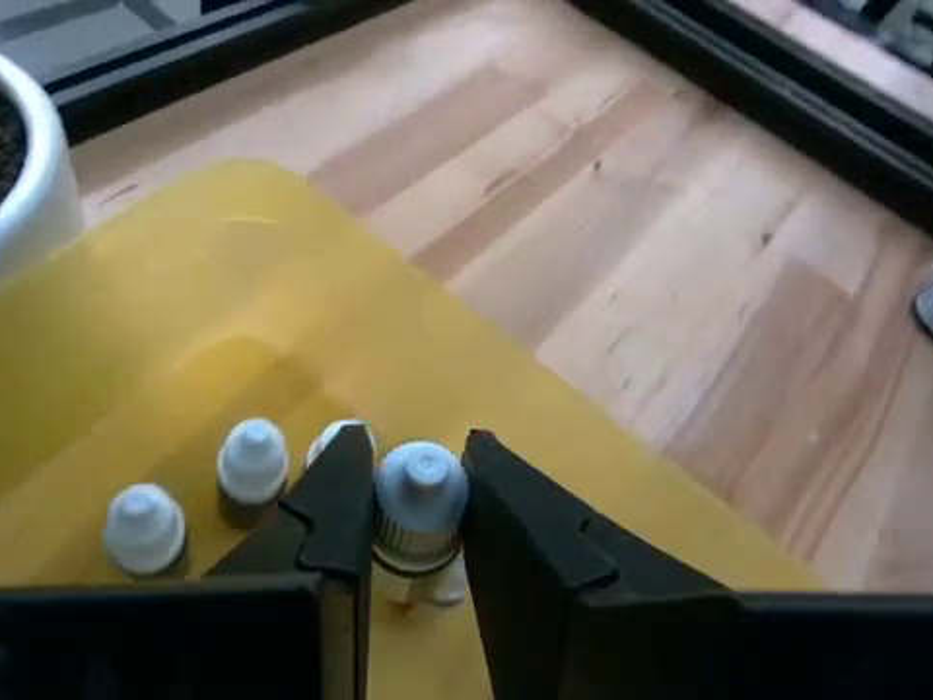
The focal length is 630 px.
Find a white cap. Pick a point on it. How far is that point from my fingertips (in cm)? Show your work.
Where the fingertips would meet: pixel (434, 466), depth ≈ 11.0 cm
White cap: pixel (144, 531), depth ≈ 13.6 cm
Ahead = object depth - fingertip depth = 13.6 - 11.0 = 2.6 cm
Right of the fingertips ≈ -6.0 cm
Down from the fingertips ≈ 1.9 cm
Distance = √(ahead² + right² + down²) = √(2.6² + (-6.0)² + 1.9²) = 6.8 cm
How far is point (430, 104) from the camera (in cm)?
30.7
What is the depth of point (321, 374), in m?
0.214
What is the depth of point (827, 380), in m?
0.263
